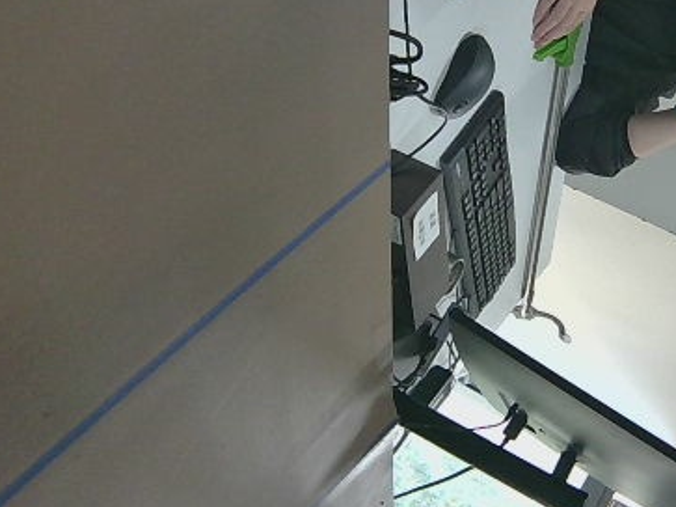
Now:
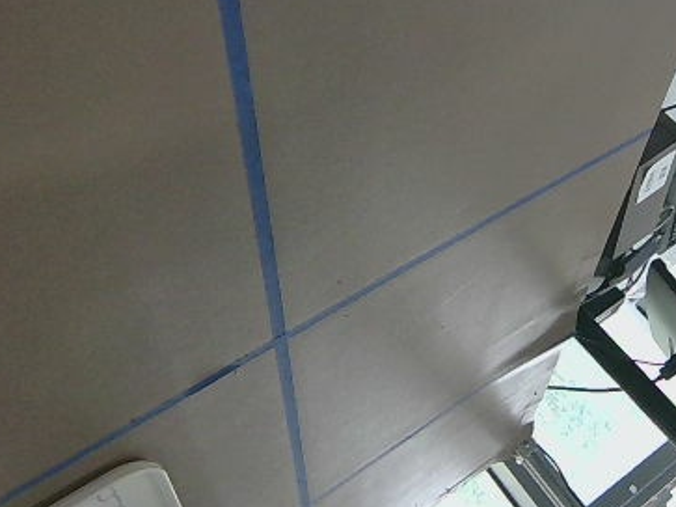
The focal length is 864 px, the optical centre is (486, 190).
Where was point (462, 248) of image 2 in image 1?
[208, 341]
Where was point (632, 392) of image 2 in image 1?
[484, 466]
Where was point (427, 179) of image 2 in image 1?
[120, 259]
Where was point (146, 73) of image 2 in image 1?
out of view
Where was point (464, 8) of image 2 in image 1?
[77, 29]
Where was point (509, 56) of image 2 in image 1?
[168, 88]
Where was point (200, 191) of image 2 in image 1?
out of view
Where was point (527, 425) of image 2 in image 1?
out of view
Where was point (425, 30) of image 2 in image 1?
[32, 62]
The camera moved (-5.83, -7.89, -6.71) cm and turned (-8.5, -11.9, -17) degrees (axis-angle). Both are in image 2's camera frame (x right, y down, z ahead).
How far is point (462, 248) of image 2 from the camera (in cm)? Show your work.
In image 1: (208, 341)
Lens distortion: small
With the camera's turn undone = (208, 341) rotated by (8.5, 11.9, 17) degrees = (384, 152)
Parallax in y = 152 - 248 = -96 px
Pixels from centre = 152 - 190 = -38 px
Depth = (focal length · move down - pixels from centre · move ahead) / parallax = (864 · (-7.89) - (-38) · (-6.71)) / (-96) = (-6816.96 - 254.98) / (-96) = -7071.94 / (-96) = 73.7 cm
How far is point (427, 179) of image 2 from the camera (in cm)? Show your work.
In image 1: (120, 259)
Lens distortion: small
With the camera's turn undone = (120, 259) rotated by (8.5, 11.9, 17) degrees = (328, 53)
Parallax in y = 53 - 179 = -126 px
Pixels from centre = 53 - 190 = -137 px
Depth = (focal length · move down - pixels from centre · move ahead) / parallax = (864 · (-7.89) - (-137) · (-6.71)) / (-126) = (-6816.96 - 919.27) / (-126) = -7736.23 / (-126) = 61.4 cm
